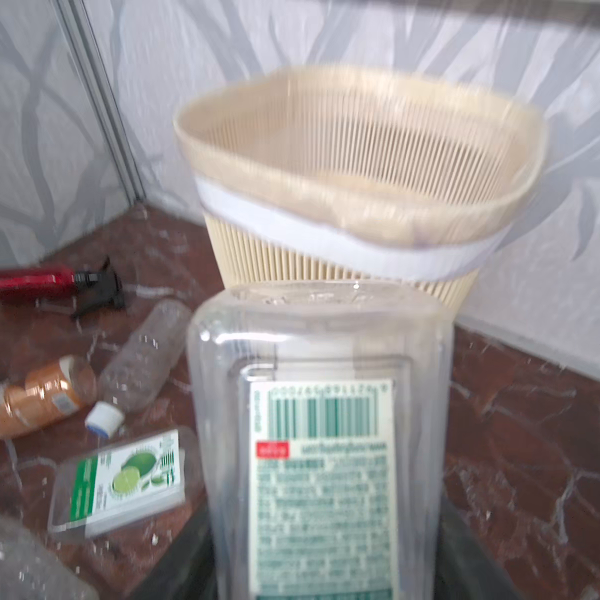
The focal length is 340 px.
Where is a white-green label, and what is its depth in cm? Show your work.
Position in the image: (322, 542)
Edges: (250, 491), (395, 489)
Size in the image = sqrt((395 - 250)**2 + (491 - 489)**2) = 145 px
Real size ~ 2.7 cm
Depth = focal length * real size / size in the image = 340 * 2.7 / 145 = 6.3 cm
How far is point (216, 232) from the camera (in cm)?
25.8
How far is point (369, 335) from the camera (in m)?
0.063
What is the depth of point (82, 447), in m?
0.377
